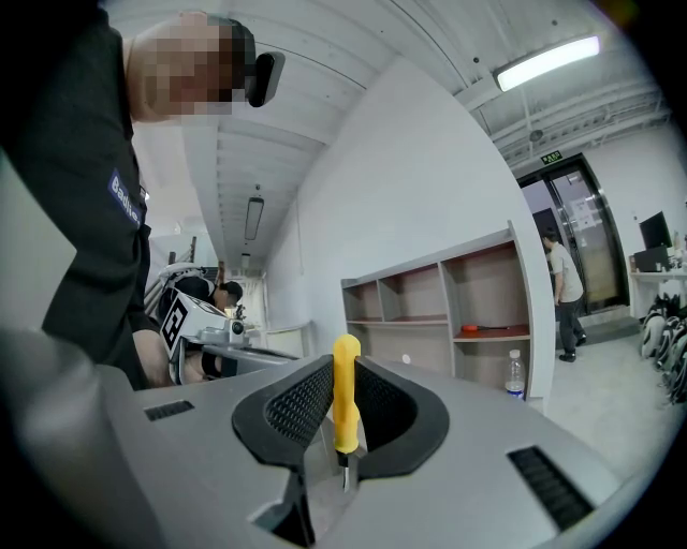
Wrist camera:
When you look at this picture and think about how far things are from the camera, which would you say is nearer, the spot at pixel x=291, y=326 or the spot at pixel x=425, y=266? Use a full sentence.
Of the two, the spot at pixel x=291, y=326 and the spot at pixel x=425, y=266, the one nearest the camera is the spot at pixel x=425, y=266.

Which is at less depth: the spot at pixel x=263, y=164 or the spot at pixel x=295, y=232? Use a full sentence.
Weighing the spot at pixel x=263, y=164 against the spot at pixel x=295, y=232 for camera distance, the nearer is the spot at pixel x=263, y=164.

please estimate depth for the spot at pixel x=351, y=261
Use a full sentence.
The z-distance from the camera to the spot at pixel x=351, y=261 is 109 centimetres.

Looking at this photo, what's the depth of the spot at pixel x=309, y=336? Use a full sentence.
The camera is separated from the spot at pixel x=309, y=336 by 170 centimetres.

